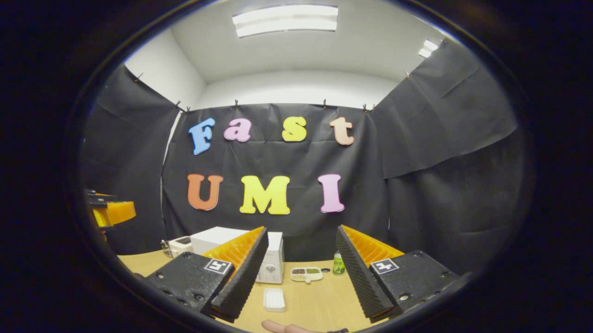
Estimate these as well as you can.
**Checking: how far is the small divided food tray near [305, 274] from my camera right now? Round it.**
23 inches

**Using depth, how far is the small divided food tray near [305, 274] from pixel [311, 145]? Round it.**
38 inches

**How far is the green bottle near [338, 263] from where the picture was taken? Round it.**
22 inches

